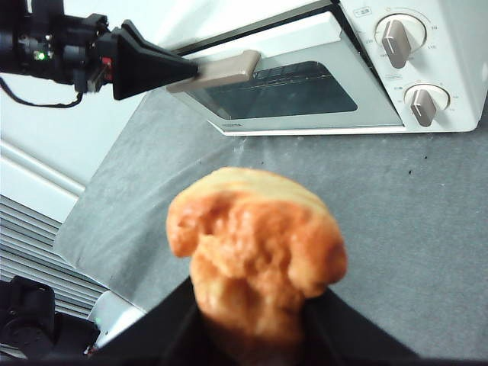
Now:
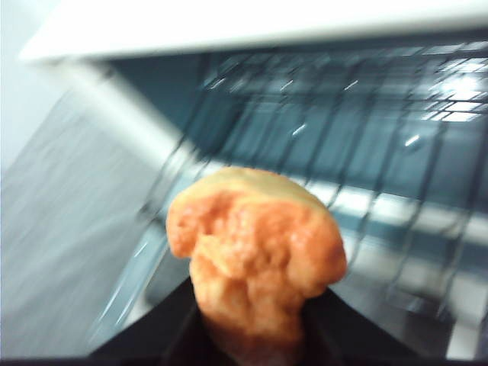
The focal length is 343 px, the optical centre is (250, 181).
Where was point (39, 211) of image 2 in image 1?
[131, 173]
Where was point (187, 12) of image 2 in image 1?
[226, 18]
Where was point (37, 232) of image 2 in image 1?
[132, 185]
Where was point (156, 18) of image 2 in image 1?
[213, 23]
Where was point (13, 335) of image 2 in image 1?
[121, 243]
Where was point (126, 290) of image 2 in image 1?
hidden
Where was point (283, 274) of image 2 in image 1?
moved
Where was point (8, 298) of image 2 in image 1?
[116, 225]
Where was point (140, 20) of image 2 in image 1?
[206, 25]
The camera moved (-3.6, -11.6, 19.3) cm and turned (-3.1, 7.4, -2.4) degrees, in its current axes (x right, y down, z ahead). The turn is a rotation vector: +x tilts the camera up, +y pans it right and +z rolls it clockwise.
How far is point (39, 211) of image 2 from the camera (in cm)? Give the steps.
In image 1: (131, 173)
Lens distortion: small
Without the rotation = (131, 173) rotated by (3.1, -7.4, 2.4) degrees = (79, 147)
Disparity in y = 147 - 211 = -64 px
Pixels from centre = 147 - 181 = -34 px
Depth = (focal length * move down - pixels from centre * move ahead) / disparity = (343 * (-11.6) - (-34) * 19.3) / (-64) = (-3978.8 - (-656.2)) / (-64) = -3322.6 / (-64) = 51.9 cm
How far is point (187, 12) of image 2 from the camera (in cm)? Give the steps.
In image 1: (226, 18)
Lens distortion: small
Without the rotation = (226, 18) rotated by (3.1, -7.4, 2.4) degrees = (187, -10)
Disparity in y = -10 - 12 = -22 px
Pixels from centre = -10 - 181 = -191 px
Depth = (focal length * move down - pixels from centre * move ahead) / disparity = (343 * (-11.6) - (-191) * 19.3) / (-22) = (-3978.8 - (-3686.3)) / (-22) = -292.5 / (-22) = 13.3 cm
